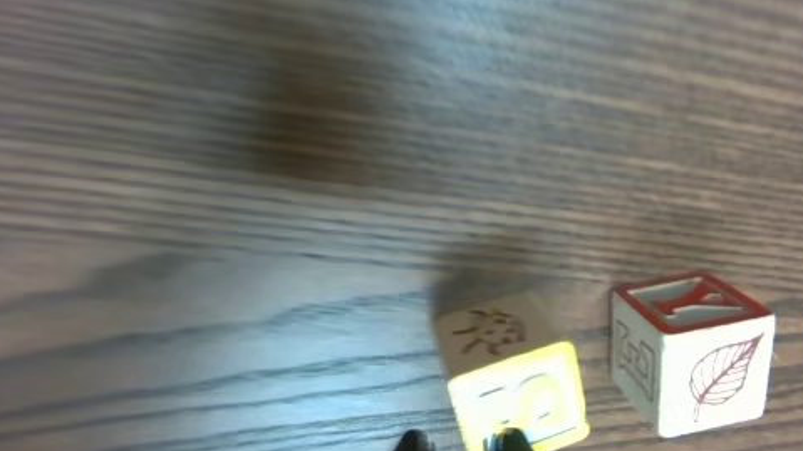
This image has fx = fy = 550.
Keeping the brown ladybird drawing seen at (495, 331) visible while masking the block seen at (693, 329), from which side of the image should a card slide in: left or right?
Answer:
right
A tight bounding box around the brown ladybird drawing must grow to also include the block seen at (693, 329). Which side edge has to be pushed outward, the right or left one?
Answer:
right
